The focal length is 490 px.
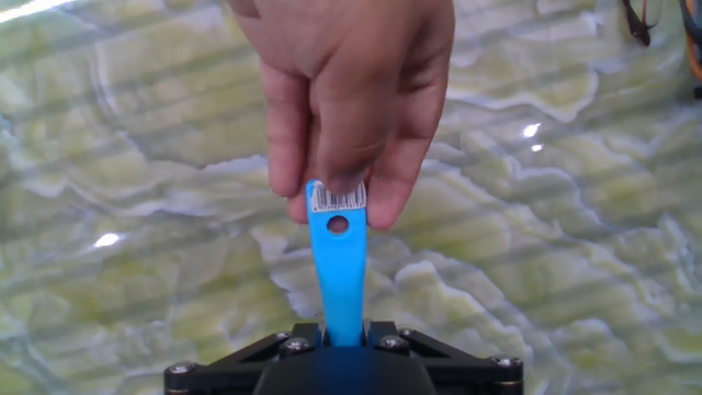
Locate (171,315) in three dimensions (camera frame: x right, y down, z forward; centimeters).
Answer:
(-13.8, 9.3, 37.7)

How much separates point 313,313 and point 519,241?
16.5 centimetres

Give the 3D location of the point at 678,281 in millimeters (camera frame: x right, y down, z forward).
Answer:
(245, 67, 377)

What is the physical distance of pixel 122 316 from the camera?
14.85 inches

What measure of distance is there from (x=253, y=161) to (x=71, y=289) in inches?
6.63

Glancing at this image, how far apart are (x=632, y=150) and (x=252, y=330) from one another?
1.027ft

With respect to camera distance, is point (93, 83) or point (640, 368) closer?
point (93, 83)

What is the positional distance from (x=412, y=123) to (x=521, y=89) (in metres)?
0.21

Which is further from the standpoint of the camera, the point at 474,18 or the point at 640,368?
the point at 640,368

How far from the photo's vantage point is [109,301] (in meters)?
0.38

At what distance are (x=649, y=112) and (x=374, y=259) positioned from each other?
0.23 m

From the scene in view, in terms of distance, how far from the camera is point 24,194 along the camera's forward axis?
367 mm

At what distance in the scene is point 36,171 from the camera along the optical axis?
0.36 meters

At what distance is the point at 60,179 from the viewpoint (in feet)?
1.20

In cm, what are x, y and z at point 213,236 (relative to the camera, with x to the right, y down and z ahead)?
(-10.5, 3.2, 37.1)

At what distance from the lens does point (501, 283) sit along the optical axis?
376 millimetres

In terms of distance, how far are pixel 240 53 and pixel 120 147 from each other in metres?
0.11

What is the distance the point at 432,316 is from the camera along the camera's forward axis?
14.88 inches

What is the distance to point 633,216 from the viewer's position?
14.62 inches

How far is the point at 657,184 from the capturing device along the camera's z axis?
1.211ft
